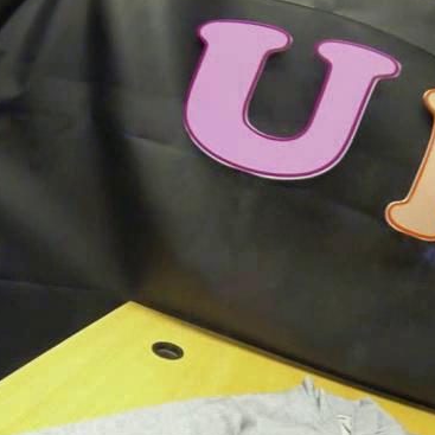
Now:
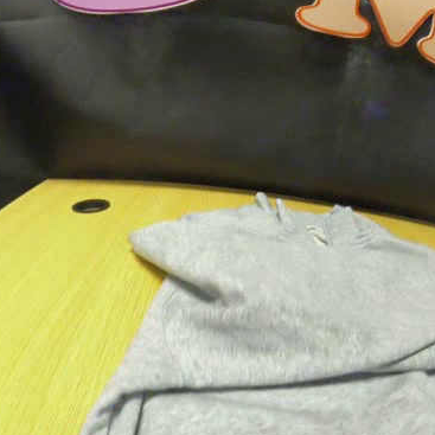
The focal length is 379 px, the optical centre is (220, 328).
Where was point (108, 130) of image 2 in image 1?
[198, 280]
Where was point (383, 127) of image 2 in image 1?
[428, 327]
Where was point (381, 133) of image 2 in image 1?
[425, 332]
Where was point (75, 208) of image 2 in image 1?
[153, 347]
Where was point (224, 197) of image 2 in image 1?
[279, 369]
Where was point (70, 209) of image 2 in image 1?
[149, 347]
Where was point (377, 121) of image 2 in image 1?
[425, 321]
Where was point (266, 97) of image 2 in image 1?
[339, 287]
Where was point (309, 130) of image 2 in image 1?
[366, 322]
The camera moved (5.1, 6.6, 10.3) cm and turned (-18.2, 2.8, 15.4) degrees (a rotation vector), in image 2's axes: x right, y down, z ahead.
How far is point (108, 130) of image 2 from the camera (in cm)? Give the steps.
Same point in image 1: (198, 280)
Lens distortion: too large to triangulate
Estimated depth: about 48.4 cm
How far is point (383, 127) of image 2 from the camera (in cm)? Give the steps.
Same point in image 1: (428, 327)
Lens distortion: too large to triangulate
Estimated depth: about 45.9 cm
